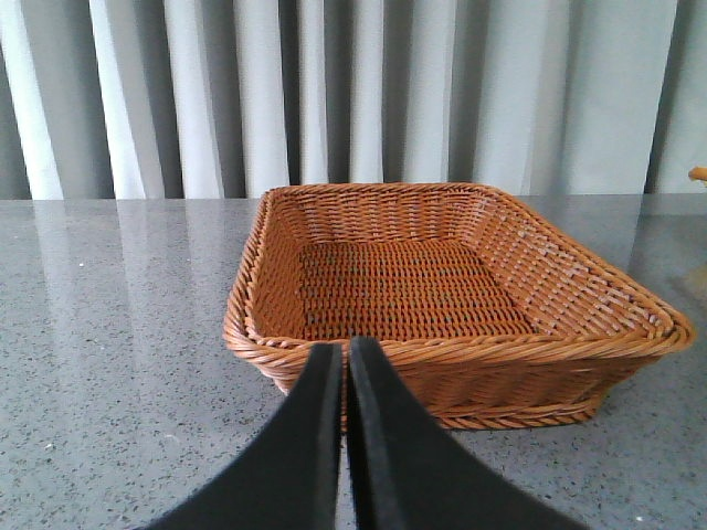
Input: Depth estimate for the empty brown wicker basket @ 464,358, please. I need it in millimeters.
Output: About 256 mm
Input: Depth estimate for point 129,423, please. I need it in millimeters.
Output: About 314 mm
Input: Depth estimate for point 331,208, please. I need it in millimeters.
Output: About 557 mm
Input: Depth estimate for point 375,82, please. I need it in millimeters.
Output: About 743 mm
Input: Depth estimate for point 388,309, please. I need it in millimeters.
Output: About 428 mm
Input: Depth estimate for point 414,308, please. I need it in millimeters.
Output: About 429 mm
